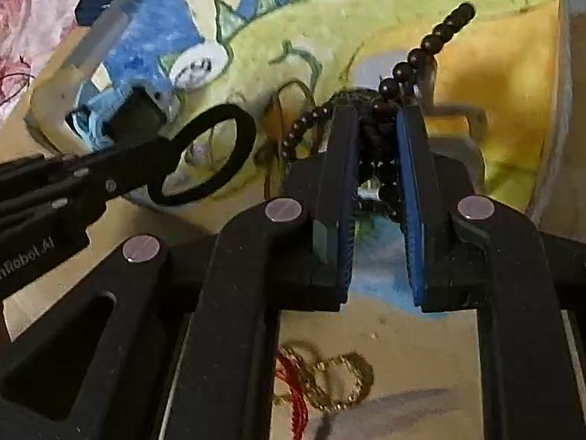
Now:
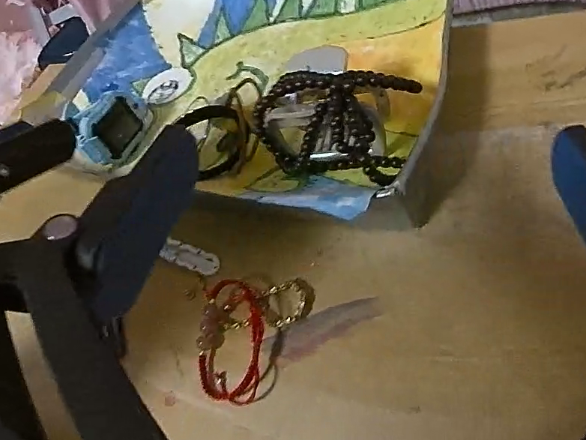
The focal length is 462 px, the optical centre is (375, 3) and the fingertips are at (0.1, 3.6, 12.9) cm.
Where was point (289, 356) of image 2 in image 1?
out of view
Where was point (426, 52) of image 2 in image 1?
[531, 49]
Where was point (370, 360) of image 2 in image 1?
out of view
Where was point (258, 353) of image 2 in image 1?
[299, 438]
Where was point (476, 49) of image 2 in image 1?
out of view
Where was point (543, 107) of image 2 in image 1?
out of view
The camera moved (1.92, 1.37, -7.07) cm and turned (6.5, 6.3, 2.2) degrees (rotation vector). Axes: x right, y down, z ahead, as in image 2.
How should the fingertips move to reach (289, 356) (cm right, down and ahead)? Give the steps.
Same point in image 1: out of view, so can't triangulate
Depth by eye ≈ 15.5 cm
Right of the camera ≈ -3.7 cm
Down from the camera ≈ 15.4 cm
Offset = (right, down, depth) − fingertips = (-3.7, 15.4, 15.5) − (0.1, 3.6, 12.9) = (-3.8, 11.8, 2.6) cm
Would the fingertips close on that exact spot? no
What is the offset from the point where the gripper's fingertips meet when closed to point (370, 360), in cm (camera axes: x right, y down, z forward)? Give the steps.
Same point in image 1: out of view, so can't triangulate
Depth by eye ≈ 14.7 cm
Right of the camera ≈ -0.2 cm
Down from the camera ≈ 14.6 cm
Offset = (right, down, depth) − fingertips = (-0.2, 14.6, 14.7) − (0.1, 3.6, 12.9) = (-0.3, 11.0, 1.8) cm
Would the fingertips close on that exact spot? no
